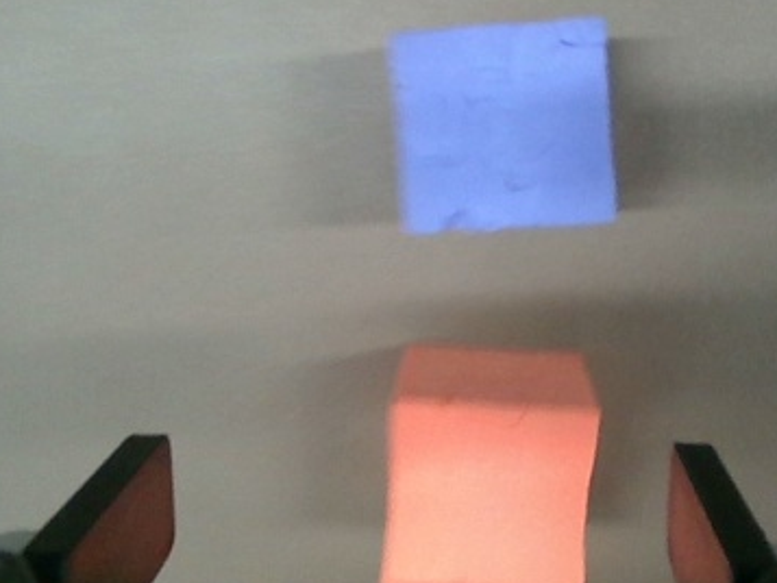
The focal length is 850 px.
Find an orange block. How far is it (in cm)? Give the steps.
Pixel: (490, 470)
Edge pixels: (389, 468), (591, 481)
Size in the image = sqrt((591 - 389)**2 + (481 - 468)**2) = 202 px
Physical size ~ 6.1 cm
Depth = focal length * physical size / size in the image = 850 * 6.1 / 202 = 25.7 cm
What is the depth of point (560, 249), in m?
0.30
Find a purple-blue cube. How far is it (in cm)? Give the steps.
Pixel: (506, 125)
Edge pixels: (394, 134), (609, 120)
Size in the image = sqrt((609 - 394)**2 + (134 - 120)**2) = 215 px
Physical size ~ 6.1 cm
Depth = focal length * physical size / size in the image = 850 * 6.1 / 215 = 24.1 cm
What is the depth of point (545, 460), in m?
0.25
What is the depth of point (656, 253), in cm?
30.3
